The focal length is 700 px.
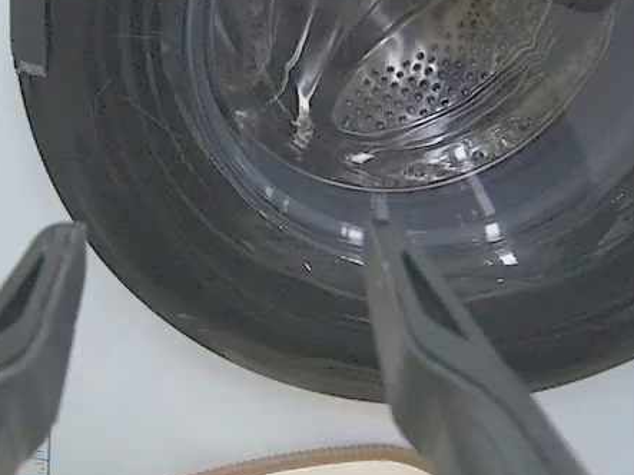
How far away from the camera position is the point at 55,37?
1.227ft

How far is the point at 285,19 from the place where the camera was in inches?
17.76

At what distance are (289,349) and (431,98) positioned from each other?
0.202 metres

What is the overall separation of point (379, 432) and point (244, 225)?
8.77 inches

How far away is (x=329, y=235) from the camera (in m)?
0.510

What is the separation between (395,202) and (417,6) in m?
0.143

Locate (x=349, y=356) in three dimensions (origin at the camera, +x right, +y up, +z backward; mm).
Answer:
(21, -85, -504)

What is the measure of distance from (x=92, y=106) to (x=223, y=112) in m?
0.098

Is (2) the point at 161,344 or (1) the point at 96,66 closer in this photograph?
(1) the point at 96,66

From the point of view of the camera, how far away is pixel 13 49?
14.74 inches

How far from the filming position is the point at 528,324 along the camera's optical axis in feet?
1.633

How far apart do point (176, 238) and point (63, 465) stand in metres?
0.280

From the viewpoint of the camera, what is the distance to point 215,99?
1.516 ft

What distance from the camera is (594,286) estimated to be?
19.38 inches

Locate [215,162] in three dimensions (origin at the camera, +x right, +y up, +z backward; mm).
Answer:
(-70, 50, -468)

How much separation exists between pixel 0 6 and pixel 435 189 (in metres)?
0.323

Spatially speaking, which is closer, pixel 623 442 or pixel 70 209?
pixel 70 209

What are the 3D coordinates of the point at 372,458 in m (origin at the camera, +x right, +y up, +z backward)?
(0.043, -0.179, -0.581)

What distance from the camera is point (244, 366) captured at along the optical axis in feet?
1.687

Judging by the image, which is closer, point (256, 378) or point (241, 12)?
point (241, 12)

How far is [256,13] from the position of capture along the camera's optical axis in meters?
0.441
